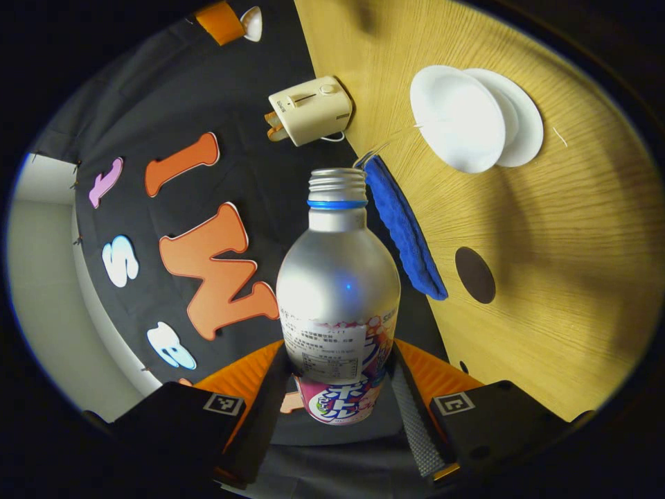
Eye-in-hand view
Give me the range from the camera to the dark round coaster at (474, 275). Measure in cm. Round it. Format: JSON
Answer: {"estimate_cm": 28}
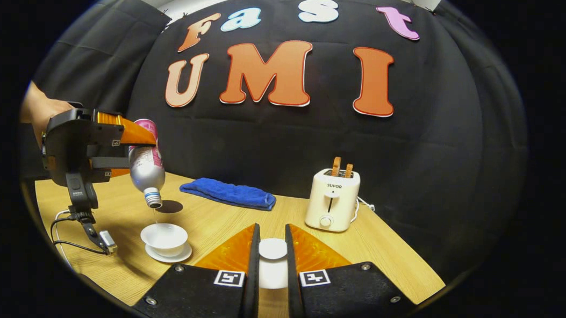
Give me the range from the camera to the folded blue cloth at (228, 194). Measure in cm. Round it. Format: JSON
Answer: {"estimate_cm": 58}
